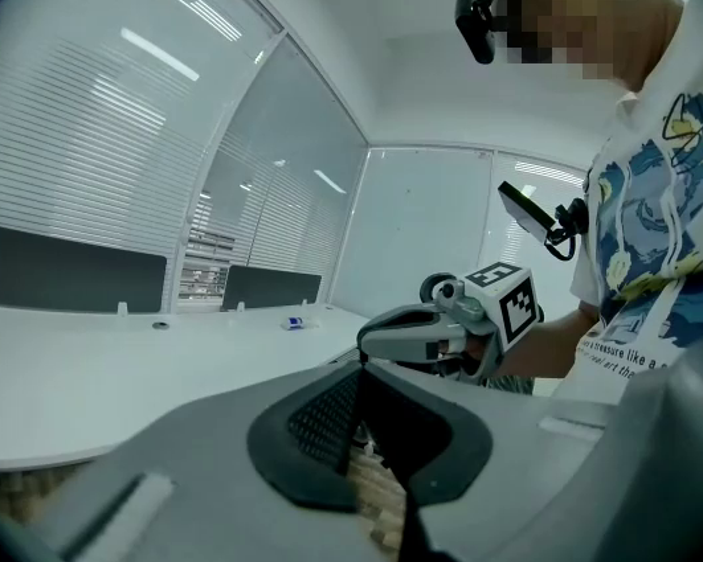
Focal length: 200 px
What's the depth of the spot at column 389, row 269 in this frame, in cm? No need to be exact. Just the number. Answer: 155
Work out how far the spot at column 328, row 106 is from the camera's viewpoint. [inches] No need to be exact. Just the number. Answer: 44
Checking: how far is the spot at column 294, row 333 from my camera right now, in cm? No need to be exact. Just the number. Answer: 95
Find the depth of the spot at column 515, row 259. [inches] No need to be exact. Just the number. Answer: 44
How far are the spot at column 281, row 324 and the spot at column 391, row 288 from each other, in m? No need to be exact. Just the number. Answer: 0.88
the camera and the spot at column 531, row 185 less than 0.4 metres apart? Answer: Nope.
